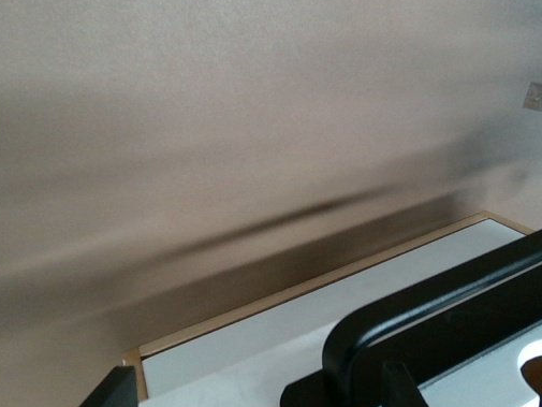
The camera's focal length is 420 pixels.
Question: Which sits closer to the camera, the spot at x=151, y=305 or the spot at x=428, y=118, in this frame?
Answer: The spot at x=151, y=305

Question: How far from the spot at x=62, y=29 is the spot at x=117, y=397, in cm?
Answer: 18.3 centimetres

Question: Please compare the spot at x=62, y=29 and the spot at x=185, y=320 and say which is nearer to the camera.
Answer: The spot at x=62, y=29

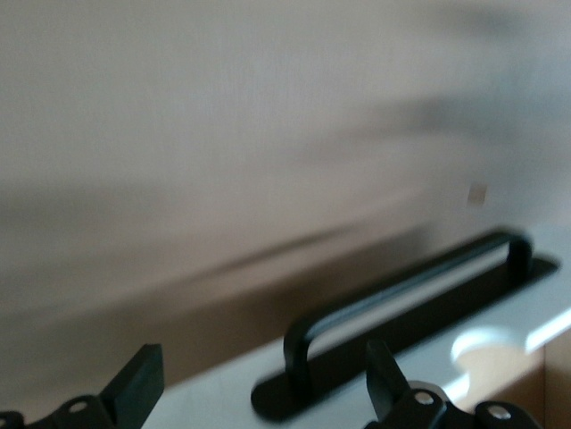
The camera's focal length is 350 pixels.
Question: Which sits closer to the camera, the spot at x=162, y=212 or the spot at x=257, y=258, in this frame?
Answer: The spot at x=162, y=212

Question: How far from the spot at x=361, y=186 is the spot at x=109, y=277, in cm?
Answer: 23.8 centimetres

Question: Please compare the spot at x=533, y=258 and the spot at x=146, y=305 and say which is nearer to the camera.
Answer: The spot at x=533, y=258

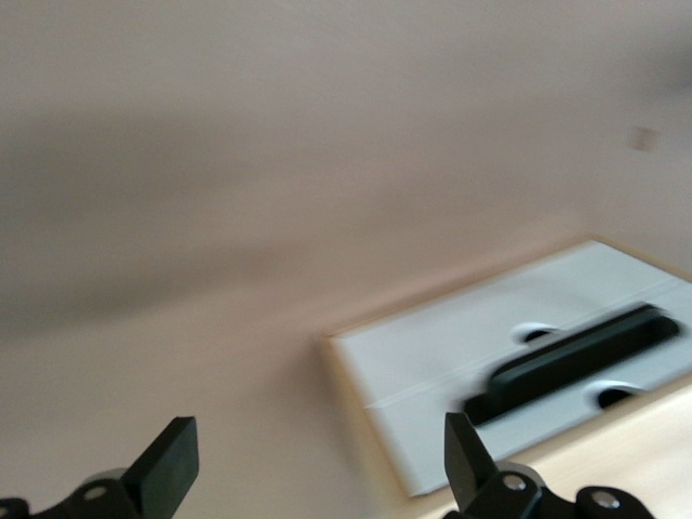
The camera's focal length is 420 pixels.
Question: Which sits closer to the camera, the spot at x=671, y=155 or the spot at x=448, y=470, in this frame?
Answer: The spot at x=448, y=470

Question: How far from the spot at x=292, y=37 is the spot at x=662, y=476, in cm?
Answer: 45.4 centimetres

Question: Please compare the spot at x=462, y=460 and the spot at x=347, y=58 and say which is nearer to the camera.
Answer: The spot at x=462, y=460

